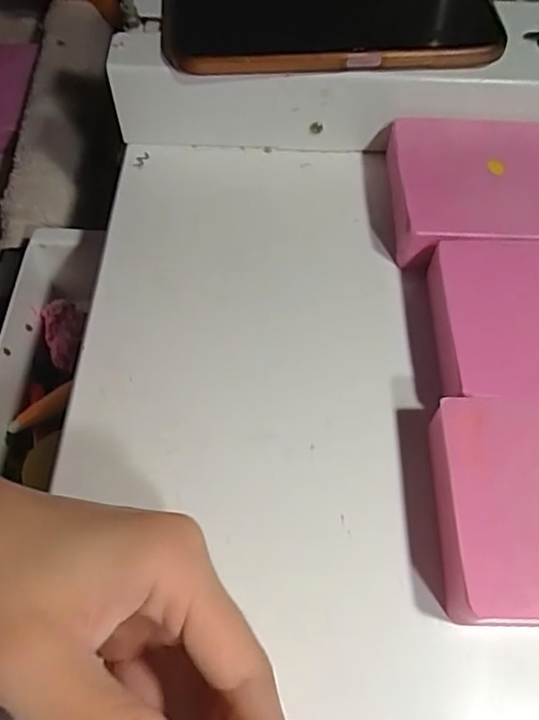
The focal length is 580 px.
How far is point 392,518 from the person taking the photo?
22.1 cm

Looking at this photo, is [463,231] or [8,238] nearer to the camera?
[463,231]

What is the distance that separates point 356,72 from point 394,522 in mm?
210

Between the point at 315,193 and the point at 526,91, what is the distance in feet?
0.372

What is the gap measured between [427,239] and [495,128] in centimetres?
8.2

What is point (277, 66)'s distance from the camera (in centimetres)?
28.1

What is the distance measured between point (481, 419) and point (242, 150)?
19.9 centimetres

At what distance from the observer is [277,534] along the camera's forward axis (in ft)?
0.724

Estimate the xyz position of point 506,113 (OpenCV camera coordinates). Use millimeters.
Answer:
(120, -124, 298)

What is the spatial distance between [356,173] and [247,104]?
0.217 ft

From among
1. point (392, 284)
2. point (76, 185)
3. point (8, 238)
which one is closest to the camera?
point (392, 284)

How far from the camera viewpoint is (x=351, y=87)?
292 millimetres

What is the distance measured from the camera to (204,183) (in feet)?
1.045

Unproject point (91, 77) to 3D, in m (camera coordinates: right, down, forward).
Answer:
(-0.138, -0.218, 0.469)

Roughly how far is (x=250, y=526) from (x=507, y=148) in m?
0.219

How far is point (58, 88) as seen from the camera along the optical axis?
45.4cm

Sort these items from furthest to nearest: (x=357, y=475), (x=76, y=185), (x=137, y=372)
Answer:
1. (x=76, y=185)
2. (x=137, y=372)
3. (x=357, y=475)

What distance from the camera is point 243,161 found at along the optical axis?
32.6cm

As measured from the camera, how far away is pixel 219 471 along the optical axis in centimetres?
23.3

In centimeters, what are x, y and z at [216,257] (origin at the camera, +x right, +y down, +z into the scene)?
(-2.6, -5.0, 29.3)

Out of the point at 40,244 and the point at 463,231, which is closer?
the point at 463,231

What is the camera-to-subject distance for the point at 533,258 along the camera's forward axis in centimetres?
25.3

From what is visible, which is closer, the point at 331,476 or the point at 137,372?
the point at 331,476
